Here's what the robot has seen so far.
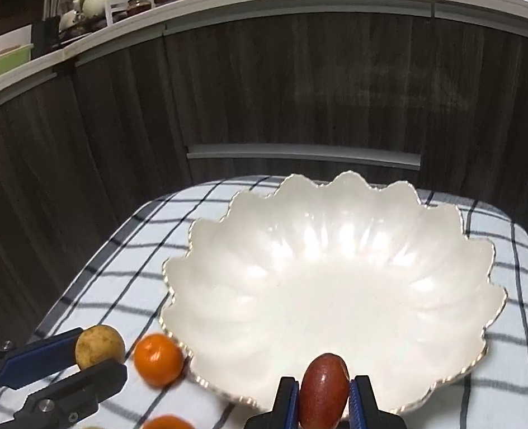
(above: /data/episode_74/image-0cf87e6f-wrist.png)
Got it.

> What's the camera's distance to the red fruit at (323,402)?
10.0 centimetres.
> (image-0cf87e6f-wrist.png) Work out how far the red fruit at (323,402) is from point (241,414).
16.3 centimetres.
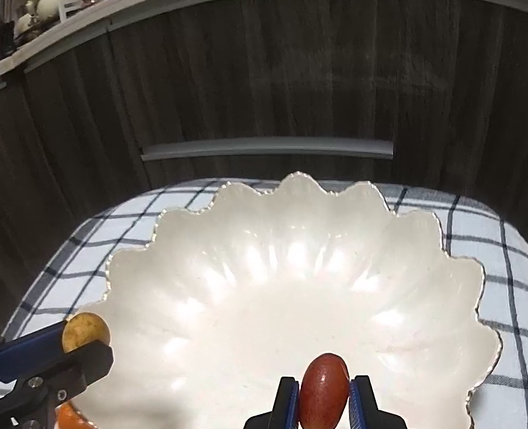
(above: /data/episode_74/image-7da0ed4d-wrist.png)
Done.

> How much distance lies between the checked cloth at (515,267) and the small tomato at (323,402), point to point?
27.5 centimetres.
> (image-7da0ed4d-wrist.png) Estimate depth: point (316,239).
30.4 centimetres.
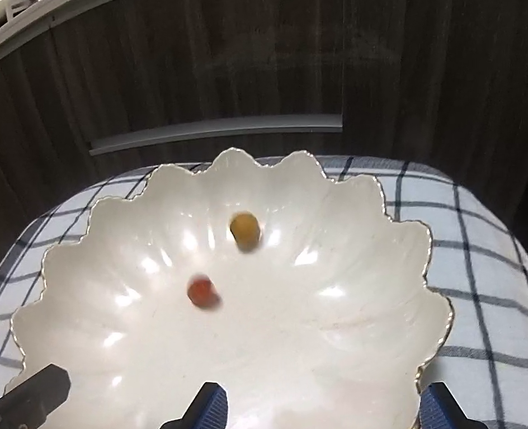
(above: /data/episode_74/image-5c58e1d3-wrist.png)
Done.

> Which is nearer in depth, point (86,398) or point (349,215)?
Point (86,398).
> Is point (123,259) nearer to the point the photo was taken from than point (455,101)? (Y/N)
Y.
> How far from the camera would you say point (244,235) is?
28.1 centimetres.
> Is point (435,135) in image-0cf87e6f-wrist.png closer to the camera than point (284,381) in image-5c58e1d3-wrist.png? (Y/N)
N.
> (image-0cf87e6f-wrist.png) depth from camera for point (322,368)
10.8 centimetres.
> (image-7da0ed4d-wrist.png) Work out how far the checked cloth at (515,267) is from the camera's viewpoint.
26.4 centimetres.
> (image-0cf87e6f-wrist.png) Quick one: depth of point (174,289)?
27.8 centimetres.
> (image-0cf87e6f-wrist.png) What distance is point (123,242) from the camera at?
45.3 centimetres.
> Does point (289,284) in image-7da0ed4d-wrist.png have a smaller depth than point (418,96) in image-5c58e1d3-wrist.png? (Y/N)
Y.
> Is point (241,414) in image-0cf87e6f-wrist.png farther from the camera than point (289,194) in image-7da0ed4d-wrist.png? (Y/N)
N.
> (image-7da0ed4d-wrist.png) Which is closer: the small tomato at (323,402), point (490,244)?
The small tomato at (323,402).
